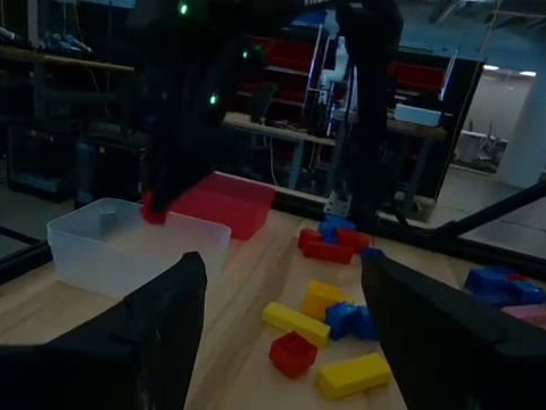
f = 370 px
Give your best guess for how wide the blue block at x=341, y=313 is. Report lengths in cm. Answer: 3.7
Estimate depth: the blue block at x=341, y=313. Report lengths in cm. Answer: 39.9
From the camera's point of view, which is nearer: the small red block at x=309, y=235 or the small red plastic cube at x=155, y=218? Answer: small red plastic cube
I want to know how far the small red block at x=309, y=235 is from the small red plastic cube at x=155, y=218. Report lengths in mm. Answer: 282
